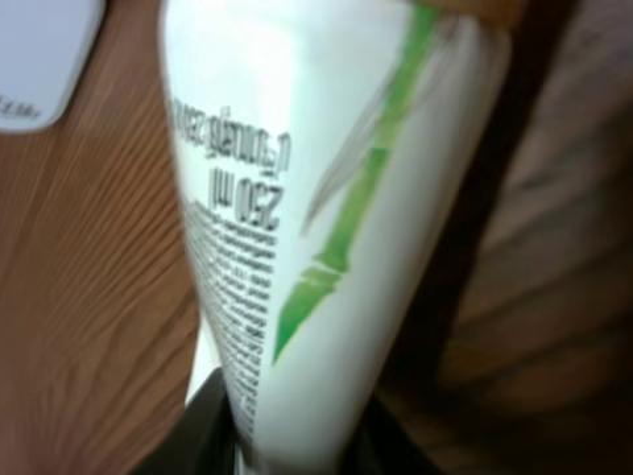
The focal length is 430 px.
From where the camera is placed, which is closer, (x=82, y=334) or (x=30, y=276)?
(x=82, y=334)

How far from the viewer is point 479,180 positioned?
84 millimetres

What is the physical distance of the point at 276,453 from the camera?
0.067m

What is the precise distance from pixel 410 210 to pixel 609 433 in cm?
5.9

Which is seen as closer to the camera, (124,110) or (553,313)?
(553,313)

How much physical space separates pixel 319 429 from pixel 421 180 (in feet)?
0.133

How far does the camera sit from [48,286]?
0.772 feet

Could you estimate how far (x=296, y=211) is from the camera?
0.053 meters

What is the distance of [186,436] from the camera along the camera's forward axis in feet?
0.207

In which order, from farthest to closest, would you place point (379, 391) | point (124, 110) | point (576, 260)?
point (124, 110) > point (379, 391) > point (576, 260)

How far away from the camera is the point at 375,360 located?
66 mm

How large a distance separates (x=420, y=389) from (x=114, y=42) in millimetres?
156

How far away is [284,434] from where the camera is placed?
6.6 cm

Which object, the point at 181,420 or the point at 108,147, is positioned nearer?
the point at 181,420

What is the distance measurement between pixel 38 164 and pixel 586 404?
250 millimetres

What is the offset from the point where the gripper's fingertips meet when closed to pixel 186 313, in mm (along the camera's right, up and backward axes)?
(-40, 7, -57)

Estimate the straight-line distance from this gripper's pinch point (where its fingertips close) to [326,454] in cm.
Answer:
2.7

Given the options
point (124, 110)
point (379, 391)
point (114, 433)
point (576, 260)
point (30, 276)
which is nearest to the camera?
point (576, 260)

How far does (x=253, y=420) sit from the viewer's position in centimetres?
6.7

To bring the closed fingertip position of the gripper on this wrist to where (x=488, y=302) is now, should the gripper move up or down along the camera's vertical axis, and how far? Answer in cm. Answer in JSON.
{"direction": "up", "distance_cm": 2.2}

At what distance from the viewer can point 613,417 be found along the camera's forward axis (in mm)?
77

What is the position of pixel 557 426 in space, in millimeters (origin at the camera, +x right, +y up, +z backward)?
(45, -35, -83)

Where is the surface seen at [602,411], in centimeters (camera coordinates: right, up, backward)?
(5.0, -3.0, -7.8)

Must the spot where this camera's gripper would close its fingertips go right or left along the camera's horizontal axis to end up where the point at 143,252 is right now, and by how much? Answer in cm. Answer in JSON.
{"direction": "left", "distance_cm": 6.1}

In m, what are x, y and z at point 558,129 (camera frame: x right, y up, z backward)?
(0.041, 0.018, -0.075)
